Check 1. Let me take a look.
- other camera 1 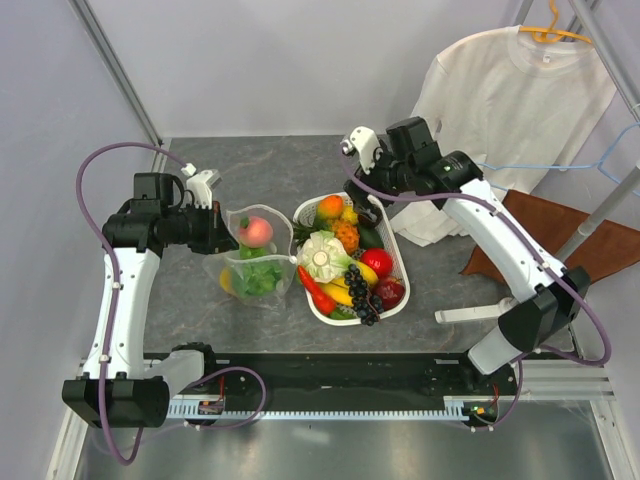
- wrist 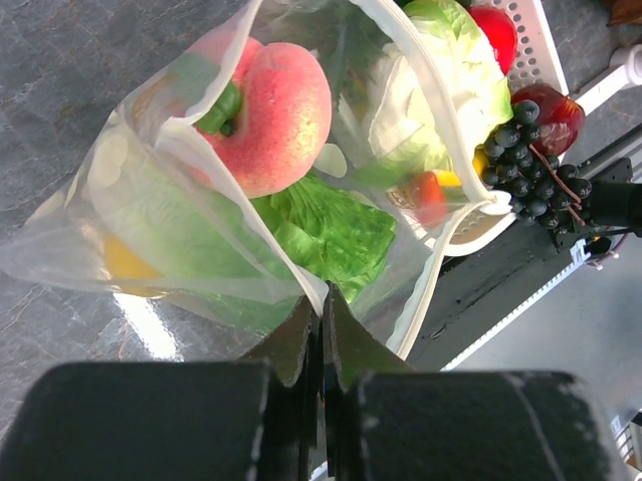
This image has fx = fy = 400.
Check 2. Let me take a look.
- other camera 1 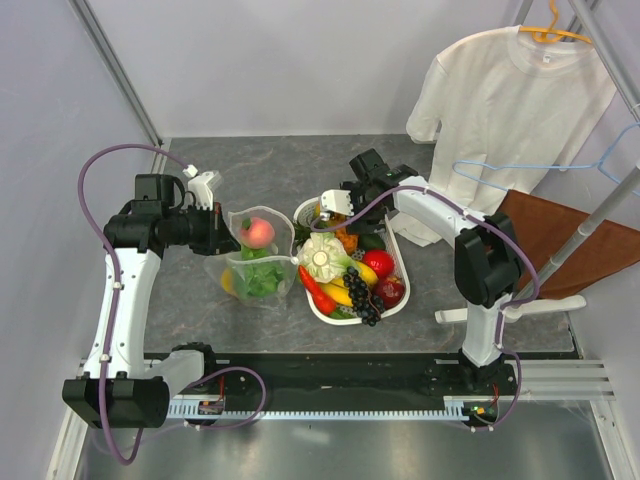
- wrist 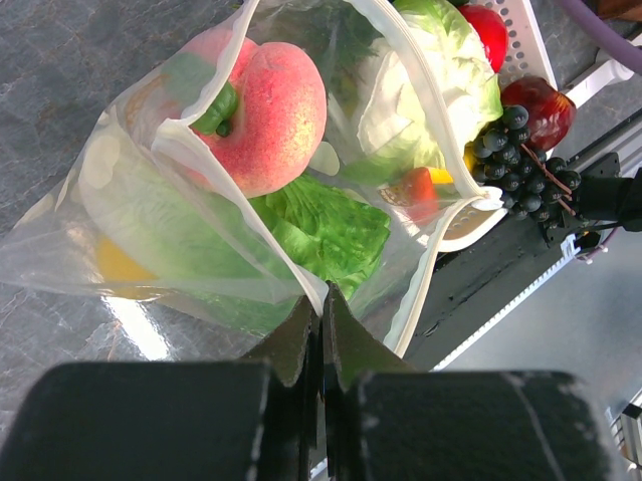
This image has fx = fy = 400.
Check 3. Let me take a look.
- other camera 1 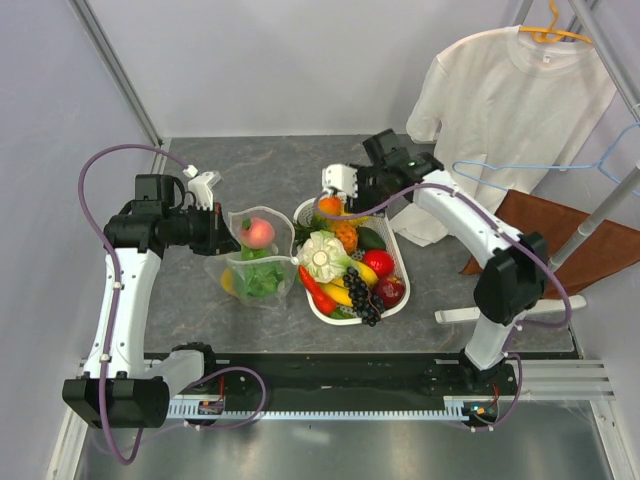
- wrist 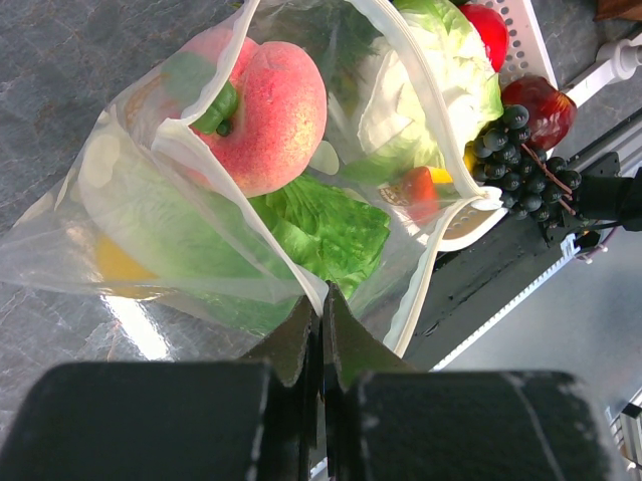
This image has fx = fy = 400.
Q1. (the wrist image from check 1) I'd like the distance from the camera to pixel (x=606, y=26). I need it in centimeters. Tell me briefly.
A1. Roughly 54.8 cm from the viewpoint.

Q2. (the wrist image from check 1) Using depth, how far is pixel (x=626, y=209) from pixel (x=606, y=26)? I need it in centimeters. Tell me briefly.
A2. Around 26.6 cm.

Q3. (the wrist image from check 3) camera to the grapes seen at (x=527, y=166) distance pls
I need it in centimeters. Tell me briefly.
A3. 35.8 cm, roughly.

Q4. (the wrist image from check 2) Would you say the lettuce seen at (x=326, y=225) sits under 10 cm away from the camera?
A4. No.

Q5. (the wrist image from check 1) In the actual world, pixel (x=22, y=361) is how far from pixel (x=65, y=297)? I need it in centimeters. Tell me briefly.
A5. 6.0 cm or so.

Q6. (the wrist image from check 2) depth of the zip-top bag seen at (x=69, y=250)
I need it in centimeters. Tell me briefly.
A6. It's 30.6 cm away.

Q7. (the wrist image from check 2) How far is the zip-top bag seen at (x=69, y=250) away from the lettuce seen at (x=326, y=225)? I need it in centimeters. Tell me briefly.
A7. I'd say 21.9 cm.

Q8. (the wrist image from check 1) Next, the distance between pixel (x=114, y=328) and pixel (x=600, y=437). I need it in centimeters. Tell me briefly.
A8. That's roughly 36.8 cm.

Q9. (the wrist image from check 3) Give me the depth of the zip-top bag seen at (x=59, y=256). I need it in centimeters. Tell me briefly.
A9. 30.4 cm, roughly.

